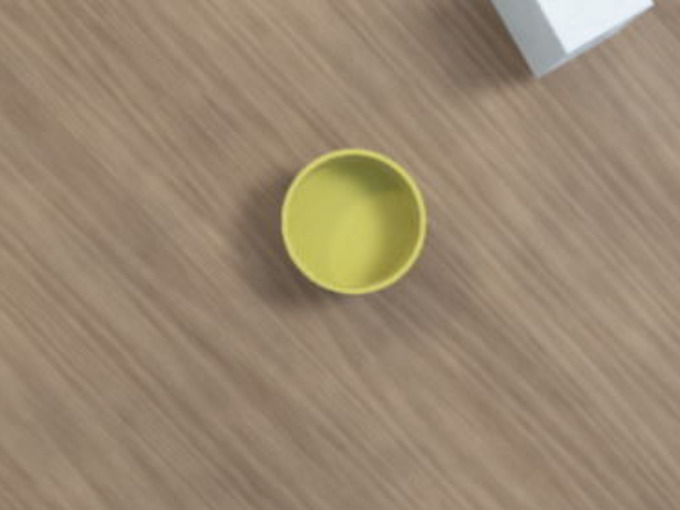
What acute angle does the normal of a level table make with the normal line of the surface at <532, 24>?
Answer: 90°
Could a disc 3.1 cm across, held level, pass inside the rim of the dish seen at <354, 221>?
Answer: Yes
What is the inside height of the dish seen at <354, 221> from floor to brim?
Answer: 1.6 cm
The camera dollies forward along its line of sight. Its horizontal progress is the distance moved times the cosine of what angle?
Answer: 85°
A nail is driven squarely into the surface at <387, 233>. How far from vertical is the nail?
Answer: 0°
